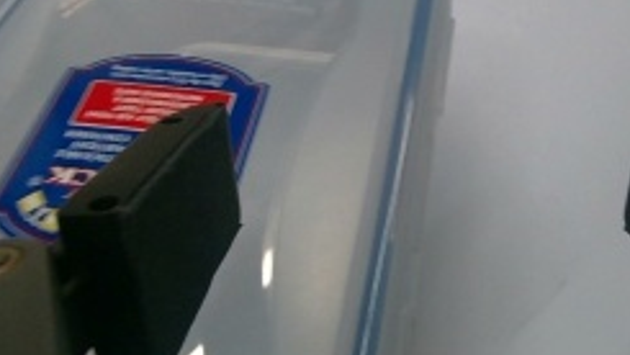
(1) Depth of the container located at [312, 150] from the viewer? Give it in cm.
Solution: 12 cm
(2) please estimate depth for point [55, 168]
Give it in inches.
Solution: 5 in
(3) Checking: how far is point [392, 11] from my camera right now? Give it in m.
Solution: 0.15 m
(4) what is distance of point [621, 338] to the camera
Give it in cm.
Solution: 16 cm
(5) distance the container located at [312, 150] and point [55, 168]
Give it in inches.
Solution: 2 in
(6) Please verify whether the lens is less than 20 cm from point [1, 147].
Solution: yes
